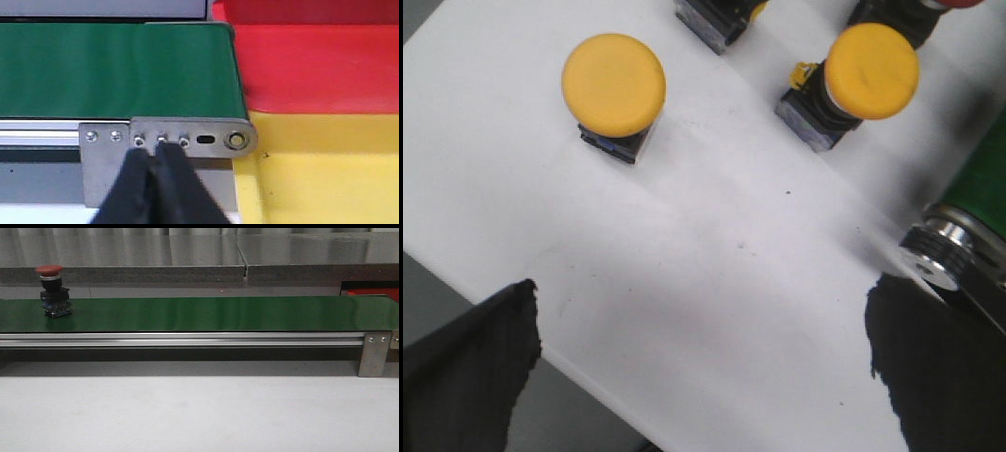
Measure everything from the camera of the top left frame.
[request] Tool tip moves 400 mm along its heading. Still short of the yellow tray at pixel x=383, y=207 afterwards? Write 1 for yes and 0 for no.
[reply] 0
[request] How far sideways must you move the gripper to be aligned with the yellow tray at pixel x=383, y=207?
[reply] 151 mm right
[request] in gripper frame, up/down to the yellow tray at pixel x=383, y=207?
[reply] 159 mm down
